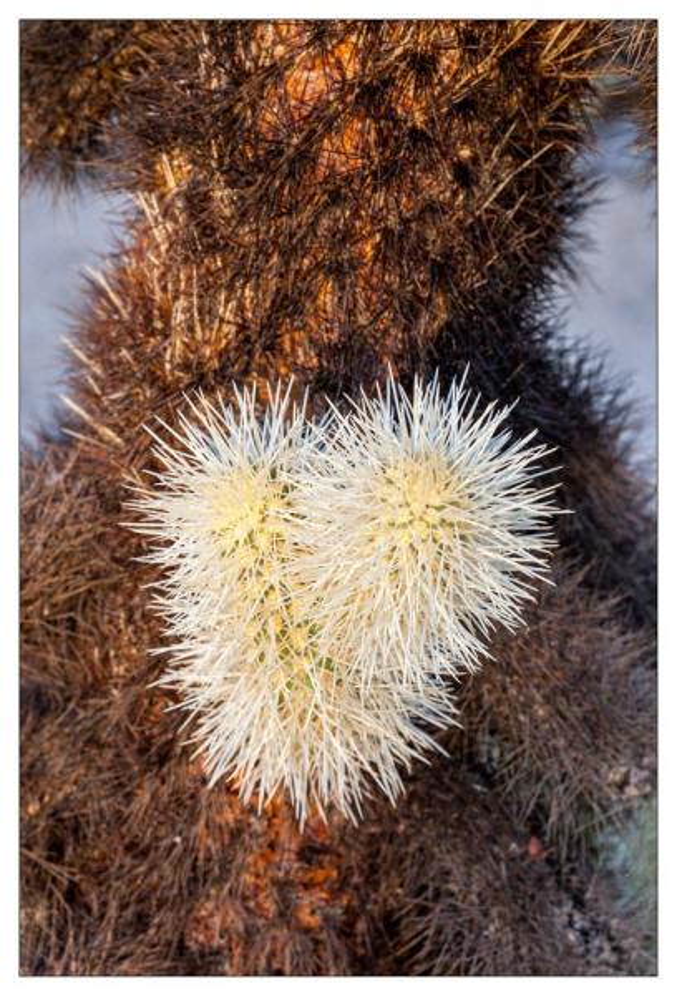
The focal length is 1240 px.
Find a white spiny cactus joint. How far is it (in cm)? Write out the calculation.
Position in the image: (336, 581)
Edges: (213, 781), (455, 385)
Span in pixels = √((455 − 213)² + (781 − 385)²) = 464 px
Actual span ≈ 14.0 cm
Distance = focal length × actual span / span in pixels = 1240 × 14.0 / 464 = 37.4 cm
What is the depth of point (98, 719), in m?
0.456
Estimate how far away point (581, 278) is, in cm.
47.1
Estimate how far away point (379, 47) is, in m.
0.402
